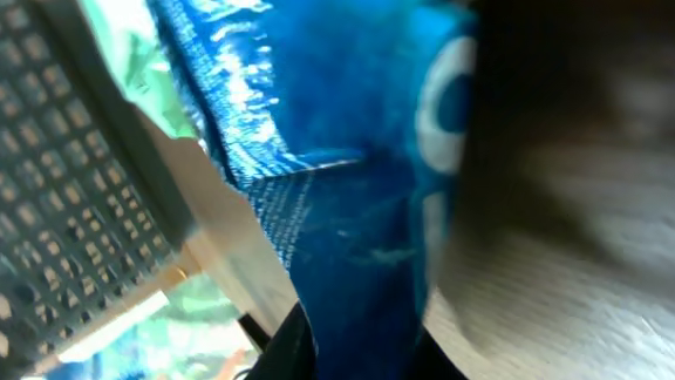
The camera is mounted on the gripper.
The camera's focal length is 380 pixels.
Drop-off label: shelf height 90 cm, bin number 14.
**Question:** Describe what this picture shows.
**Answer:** A blurry close-up shows a shiny blue packet at a black gripper, with a grey holed basket and other colourful items to the left, over a brownish surface.

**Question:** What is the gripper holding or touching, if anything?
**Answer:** The gripper is holding a shiny blue packet.

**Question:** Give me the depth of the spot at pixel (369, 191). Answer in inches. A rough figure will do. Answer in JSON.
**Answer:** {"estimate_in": 3}

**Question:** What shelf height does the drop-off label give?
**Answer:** 90 cm

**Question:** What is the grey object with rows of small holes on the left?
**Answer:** A plastic basket, or something like one

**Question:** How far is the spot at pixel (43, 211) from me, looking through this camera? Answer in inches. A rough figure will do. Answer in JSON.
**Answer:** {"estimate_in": 16}

